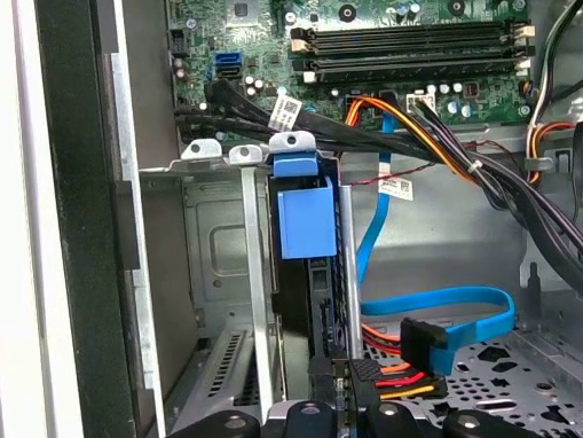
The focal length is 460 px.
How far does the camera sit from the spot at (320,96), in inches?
The spot at (320,96) sits about 12.1 in away.

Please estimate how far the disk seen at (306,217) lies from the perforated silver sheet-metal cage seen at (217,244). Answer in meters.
Around 0.170 m, point to point.

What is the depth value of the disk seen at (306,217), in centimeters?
I'd estimate 17.5 cm.

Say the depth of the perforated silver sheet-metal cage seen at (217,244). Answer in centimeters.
That's 33.3 cm.

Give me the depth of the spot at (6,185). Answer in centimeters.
It's about 33.9 cm away.

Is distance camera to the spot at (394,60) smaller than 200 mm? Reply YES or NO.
NO

